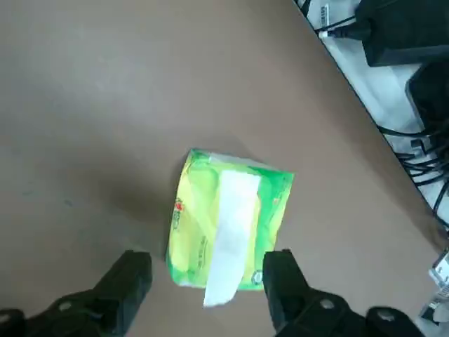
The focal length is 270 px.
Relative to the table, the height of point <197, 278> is 5.3 cm.
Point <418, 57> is 4.6 cm above the table.
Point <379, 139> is 0.0 cm above the table.
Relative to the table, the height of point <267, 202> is 5.8 cm.
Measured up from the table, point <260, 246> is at 5.2 cm.
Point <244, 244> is 6.5 cm above the table.
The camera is 28.8 cm above the table.
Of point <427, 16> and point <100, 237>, point <100, 237> is lower.
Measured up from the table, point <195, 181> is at 4.4 cm.
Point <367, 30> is 2.5 cm above the table.
